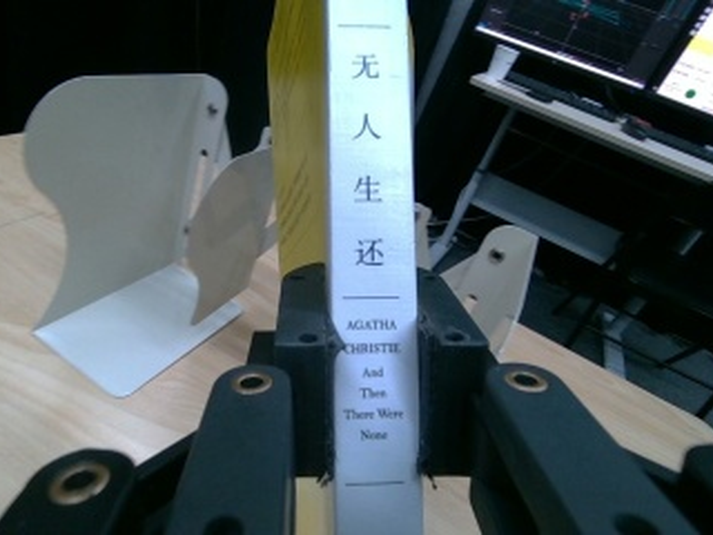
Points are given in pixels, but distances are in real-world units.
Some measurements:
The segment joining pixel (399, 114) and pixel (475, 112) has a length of 83 inches.
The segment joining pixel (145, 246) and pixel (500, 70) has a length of 63 inches.
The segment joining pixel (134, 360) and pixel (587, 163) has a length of 78 inches.
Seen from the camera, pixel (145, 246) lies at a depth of 15 inches.
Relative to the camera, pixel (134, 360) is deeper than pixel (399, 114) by 9 inches.
